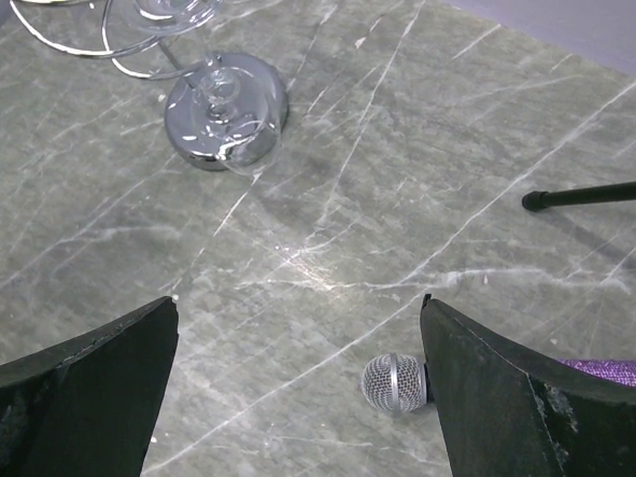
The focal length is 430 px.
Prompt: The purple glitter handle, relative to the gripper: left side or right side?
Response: right

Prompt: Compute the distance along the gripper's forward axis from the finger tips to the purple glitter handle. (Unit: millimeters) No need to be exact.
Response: 57

